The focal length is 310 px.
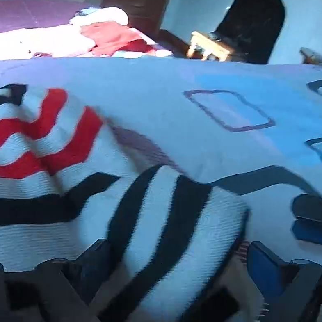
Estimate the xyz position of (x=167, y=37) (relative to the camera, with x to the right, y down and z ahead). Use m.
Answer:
(0.056, -1.438, 3.406)

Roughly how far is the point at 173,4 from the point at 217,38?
1.177 meters

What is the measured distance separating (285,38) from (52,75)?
8.201ft

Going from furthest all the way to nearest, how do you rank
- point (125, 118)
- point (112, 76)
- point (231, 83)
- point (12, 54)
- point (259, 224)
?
point (12, 54)
point (231, 83)
point (112, 76)
point (125, 118)
point (259, 224)

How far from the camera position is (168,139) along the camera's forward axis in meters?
0.348

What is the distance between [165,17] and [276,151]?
3526 mm

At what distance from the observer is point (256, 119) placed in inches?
18.03

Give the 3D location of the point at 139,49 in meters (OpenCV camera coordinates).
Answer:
(-0.095, -0.482, 1.269)

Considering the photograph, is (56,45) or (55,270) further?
(56,45)

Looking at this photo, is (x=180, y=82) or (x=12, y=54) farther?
(x=12, y=54)

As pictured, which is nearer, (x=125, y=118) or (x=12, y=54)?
(x=125, y=118)

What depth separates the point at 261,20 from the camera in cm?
236.7

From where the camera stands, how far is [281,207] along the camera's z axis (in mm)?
308

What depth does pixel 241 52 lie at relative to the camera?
8.264 feet

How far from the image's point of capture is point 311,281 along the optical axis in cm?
7.9

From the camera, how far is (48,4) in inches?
64.07

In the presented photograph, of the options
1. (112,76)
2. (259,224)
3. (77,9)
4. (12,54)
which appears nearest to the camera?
(259,224)

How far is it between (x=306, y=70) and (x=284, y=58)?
1837mm

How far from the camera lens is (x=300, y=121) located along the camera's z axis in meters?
0.506

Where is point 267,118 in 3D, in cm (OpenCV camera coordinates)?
(17.0, -7.0, 47.1)

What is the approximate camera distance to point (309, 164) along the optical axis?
1.305ft

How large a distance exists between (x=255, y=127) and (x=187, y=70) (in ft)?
0.584

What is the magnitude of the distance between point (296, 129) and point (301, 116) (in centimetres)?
6.6
